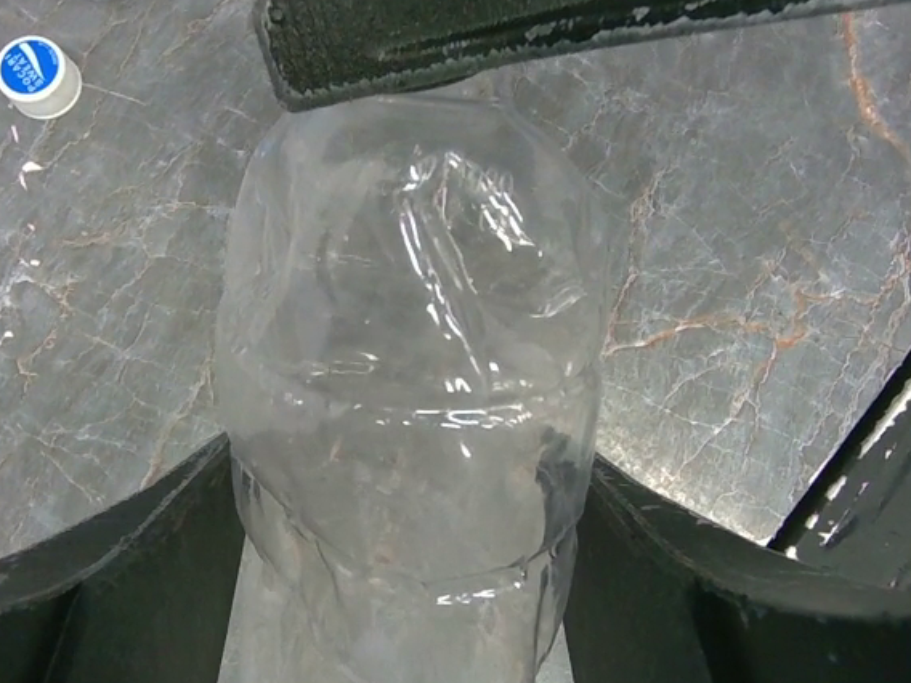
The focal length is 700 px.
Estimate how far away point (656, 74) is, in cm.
29.7
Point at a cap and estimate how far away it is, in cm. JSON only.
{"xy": [39, 80], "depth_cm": 28.1}
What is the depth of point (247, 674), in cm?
26.1
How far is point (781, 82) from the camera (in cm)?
29.7
